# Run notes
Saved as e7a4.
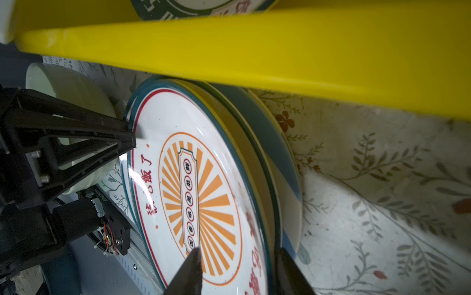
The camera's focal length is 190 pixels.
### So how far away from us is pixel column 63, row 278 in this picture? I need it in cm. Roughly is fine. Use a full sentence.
The camera sees pixel column 63, row 278 at a depth of 56 cm.

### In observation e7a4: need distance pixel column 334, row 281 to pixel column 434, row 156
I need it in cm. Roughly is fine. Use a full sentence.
From pixel column 334, row 281 to pixel column 434, row 156 it is 10 cm.

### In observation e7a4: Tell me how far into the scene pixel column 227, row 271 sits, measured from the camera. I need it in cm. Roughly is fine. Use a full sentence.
The distance from the camera to pixel column 227, row 271 is 13 cm.

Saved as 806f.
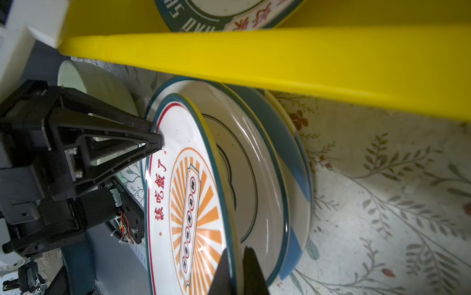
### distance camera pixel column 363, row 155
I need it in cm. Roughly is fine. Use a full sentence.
From where the picture was taken, pixel column 363, row 155 is about 12 cm away.

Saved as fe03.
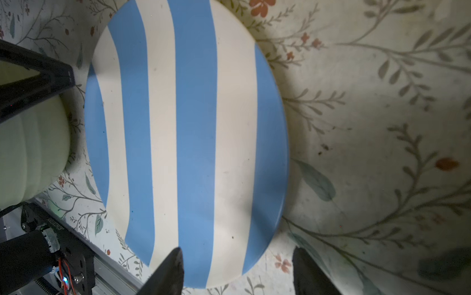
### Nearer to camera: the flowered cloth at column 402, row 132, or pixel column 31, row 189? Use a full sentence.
Comparing how far the flowered cloth at column 402, row 132 and pixel column 31, row 189 are from the camera, the nearer is the flowered cloth at column 402, row 132.

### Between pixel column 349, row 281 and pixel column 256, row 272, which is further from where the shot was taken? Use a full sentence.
Of pixel column 256, row 272 and pixel column 349, row 281, the more remote from the camera is pixel column 256, row 272.

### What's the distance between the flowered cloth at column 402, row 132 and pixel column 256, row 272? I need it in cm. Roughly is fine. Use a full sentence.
The flowered cloth at column 402, row 132 and pixel column 256, row 272 are 11 cm apart.

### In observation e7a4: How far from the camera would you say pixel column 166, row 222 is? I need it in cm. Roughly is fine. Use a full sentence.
Pixel column 166, row 222 lies at roughly 19 cm from the camera.

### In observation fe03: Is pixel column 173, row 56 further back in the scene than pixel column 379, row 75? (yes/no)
yes

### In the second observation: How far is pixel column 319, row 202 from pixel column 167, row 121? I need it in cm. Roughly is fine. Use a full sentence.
The 3D distance between pixel column 319, row 202 and pixel column 167, row 121 comes to 14 cm.

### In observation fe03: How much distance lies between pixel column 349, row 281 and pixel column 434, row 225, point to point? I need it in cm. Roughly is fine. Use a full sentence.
The straight-line distance between pixel column 349, row 281 and pixel column 434, row 225 is 5 cm.

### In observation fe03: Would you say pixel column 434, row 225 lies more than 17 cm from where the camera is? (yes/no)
no

